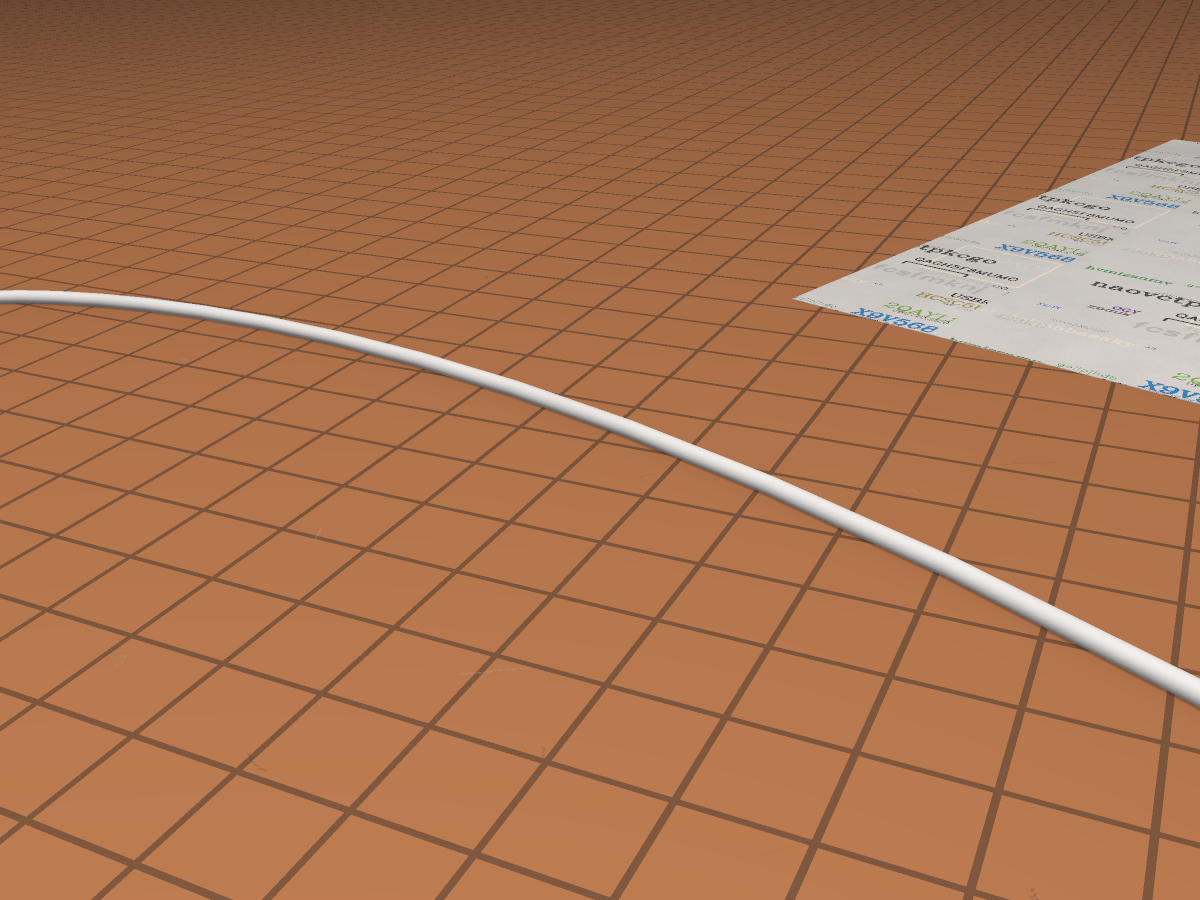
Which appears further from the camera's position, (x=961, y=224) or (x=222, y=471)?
(x=961, y=224)

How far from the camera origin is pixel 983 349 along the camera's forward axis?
0.349 meters

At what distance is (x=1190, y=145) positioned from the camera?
56.8cm

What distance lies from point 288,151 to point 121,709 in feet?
1.468

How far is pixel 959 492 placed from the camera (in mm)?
273

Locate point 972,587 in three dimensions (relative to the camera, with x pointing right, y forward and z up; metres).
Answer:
(0.070, 0.235, -0.026)

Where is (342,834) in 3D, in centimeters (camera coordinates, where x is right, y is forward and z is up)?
(-3.8, 18.2, -5.7)

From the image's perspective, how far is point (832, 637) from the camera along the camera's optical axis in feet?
0.736

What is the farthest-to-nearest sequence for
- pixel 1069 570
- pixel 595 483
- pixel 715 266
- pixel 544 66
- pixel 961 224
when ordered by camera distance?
pixel 544 66
pixel 961 224
pixel 715 266
pixel 595 483
pixel 1069 570

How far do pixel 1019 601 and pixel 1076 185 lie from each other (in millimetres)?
334

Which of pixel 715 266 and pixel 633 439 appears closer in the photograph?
pixel 633 439

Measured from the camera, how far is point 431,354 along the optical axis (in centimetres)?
35.7

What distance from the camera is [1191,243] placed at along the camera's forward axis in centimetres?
43.2

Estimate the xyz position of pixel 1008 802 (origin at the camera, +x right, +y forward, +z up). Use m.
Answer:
(0.061, 0.185, -0.052)

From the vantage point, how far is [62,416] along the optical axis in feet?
1.061

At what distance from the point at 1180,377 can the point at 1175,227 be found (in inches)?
5.89

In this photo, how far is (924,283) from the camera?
1.316ft

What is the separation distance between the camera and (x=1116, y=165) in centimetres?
53.7

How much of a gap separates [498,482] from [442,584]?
0.144 feet

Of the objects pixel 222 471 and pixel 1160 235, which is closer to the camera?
pixel 222 471

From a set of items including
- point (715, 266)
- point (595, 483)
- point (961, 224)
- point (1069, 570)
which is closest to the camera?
point (1069, 570)

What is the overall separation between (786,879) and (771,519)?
10.3cm

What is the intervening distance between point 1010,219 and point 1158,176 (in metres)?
0.099
